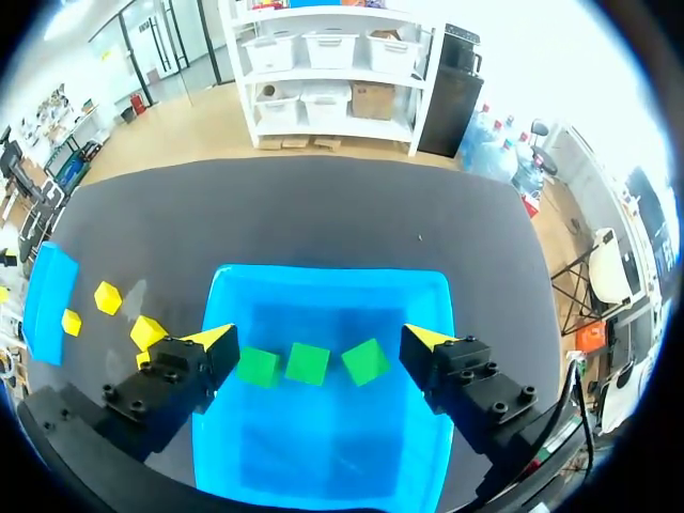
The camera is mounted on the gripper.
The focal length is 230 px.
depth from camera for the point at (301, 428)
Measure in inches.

About 5.9 inches from the camera.

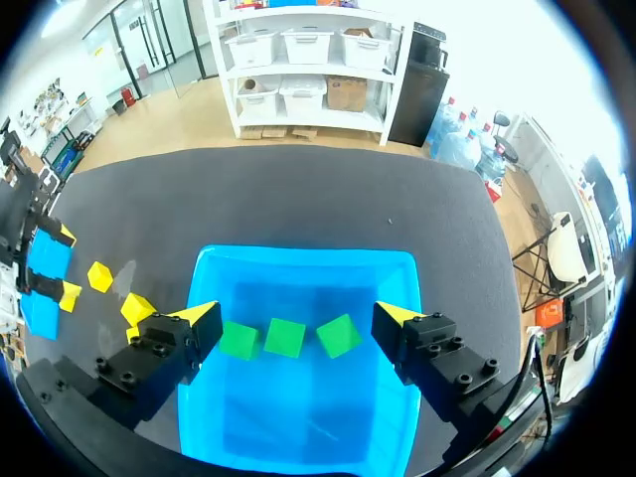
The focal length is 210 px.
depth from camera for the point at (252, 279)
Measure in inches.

About 7.8 inches from the camera.

